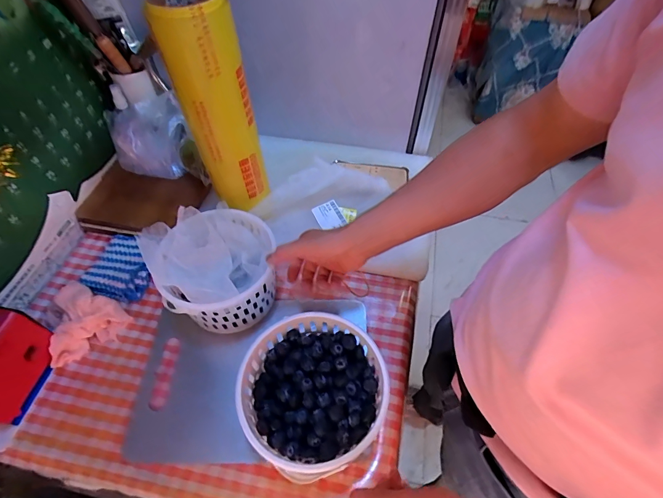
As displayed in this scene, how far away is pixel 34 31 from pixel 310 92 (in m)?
0.60

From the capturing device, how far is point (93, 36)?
0.63 meters

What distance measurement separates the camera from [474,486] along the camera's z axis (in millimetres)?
487

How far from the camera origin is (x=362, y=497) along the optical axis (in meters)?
0.36

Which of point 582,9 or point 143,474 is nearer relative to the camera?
point 143,474

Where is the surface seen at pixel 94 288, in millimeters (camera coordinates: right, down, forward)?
(-408, 67, 622)

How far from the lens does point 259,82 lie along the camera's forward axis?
2.882 feet

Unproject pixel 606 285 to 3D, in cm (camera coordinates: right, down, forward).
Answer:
(18.4, 2.4, 24.1)

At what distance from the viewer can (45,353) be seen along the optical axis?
0.53 m

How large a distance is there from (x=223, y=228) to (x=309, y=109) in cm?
62.6

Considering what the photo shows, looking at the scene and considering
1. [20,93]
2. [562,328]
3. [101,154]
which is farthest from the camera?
[101,154]

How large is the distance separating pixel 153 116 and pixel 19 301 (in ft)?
1.34

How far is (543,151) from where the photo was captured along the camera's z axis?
379mm

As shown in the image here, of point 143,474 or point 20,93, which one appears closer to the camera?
point 143,474

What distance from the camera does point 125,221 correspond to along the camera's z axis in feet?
2.25

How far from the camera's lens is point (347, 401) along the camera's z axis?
424 millimetres

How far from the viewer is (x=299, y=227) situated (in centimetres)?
68.2

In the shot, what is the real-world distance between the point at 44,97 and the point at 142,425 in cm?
56.6

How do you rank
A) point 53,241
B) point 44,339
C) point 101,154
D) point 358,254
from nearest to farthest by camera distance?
point 358,254 → point 44,339 → point 53,241 → point 101,154

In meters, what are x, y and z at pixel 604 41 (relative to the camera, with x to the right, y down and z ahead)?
(0.210, -0.159, 0.277)

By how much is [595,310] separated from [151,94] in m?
0.81

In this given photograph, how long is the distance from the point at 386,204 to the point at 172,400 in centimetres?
42.2
